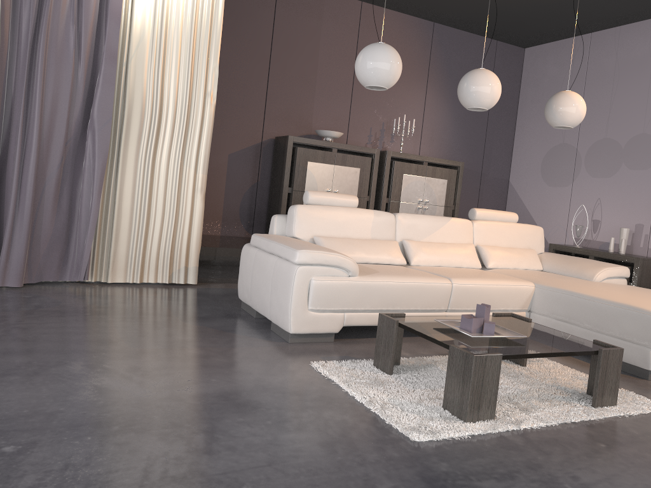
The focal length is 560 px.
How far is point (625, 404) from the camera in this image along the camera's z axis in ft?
8.69

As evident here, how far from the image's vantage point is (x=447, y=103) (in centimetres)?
688

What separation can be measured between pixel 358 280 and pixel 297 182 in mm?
2551

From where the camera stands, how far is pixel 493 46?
713 cm

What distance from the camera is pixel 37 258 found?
3880 mm

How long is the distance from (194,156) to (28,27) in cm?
139

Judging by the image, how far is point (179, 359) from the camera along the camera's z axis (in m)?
2.64

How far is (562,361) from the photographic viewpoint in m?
3.37

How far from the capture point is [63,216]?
396 cm

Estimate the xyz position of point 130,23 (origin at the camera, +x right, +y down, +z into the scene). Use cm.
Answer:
(-143, -141, 411)

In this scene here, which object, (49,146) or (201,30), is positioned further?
(201,30)

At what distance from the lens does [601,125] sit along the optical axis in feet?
20.6

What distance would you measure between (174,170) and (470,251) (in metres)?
2.35

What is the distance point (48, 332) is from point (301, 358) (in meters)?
1.28

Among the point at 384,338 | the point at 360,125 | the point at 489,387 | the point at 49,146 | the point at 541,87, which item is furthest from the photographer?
the point at 541,87

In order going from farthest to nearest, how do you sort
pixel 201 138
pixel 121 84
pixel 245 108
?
pixel 245 108, pixel 201 138, pixel 121 84

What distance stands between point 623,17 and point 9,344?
6.23 metres

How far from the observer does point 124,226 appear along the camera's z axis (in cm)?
422

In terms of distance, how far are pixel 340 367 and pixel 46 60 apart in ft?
9.21

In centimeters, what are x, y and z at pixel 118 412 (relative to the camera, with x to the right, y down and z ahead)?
(-73, 70, 200)

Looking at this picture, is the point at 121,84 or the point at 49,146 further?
the point at 121,84

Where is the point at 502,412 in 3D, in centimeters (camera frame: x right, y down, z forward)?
(75, 83, 239)

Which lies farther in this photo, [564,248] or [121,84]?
[564,248]
